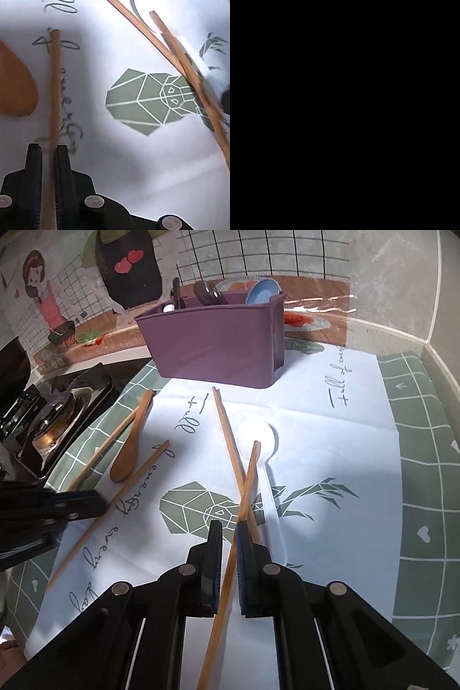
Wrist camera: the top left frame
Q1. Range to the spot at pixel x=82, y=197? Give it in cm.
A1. 8.5 centimetres.

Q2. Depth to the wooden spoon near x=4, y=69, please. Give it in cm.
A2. 14.3 centimetres.

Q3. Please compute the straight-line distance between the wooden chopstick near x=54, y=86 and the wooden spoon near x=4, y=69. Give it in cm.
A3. 3.4 centimetres.

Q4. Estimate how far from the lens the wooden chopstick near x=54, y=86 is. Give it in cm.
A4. 15.7 centimetres.

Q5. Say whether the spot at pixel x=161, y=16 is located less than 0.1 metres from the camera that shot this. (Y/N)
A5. N.

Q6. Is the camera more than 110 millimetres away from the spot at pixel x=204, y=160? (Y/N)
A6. Y.

